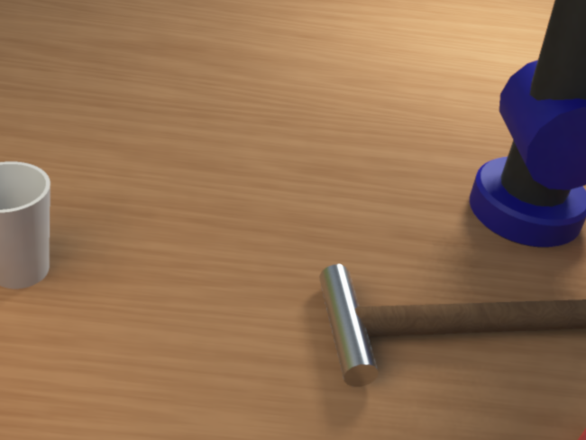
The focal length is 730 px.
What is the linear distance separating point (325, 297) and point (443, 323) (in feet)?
0.32

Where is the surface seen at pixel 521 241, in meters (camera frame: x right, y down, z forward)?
(0.223, 0.021, 0.714)

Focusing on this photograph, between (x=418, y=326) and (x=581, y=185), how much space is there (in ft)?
0.73

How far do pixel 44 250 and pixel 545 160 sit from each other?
443mm

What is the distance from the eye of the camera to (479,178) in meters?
0.74

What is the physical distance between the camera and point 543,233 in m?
0.70

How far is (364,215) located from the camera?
0.73 meters

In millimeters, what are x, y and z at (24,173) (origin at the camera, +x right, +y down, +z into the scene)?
(-217, -38, 597)

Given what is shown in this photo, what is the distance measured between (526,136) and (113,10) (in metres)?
0.64

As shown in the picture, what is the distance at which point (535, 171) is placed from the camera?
671mm

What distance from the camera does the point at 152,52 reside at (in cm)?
95.8

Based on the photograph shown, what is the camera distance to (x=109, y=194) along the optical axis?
0.72 meters

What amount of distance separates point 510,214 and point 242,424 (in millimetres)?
340

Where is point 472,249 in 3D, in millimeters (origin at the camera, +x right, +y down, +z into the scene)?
(174, 28, 708)

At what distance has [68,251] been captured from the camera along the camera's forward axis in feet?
2.13

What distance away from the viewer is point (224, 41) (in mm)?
1006

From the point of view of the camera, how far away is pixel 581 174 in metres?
0.68

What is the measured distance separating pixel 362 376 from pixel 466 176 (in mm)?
332
